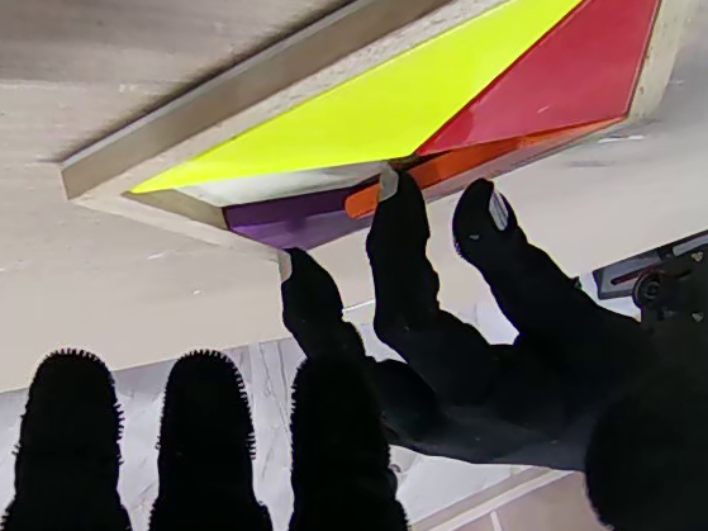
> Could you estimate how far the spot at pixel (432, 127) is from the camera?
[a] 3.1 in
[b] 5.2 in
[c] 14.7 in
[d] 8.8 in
[d] 8.8 in
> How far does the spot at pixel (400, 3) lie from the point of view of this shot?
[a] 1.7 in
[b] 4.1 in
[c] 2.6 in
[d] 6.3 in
[d] 6.3 in
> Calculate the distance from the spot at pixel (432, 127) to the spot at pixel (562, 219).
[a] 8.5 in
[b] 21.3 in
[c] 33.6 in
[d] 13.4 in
[d] 13.4 in
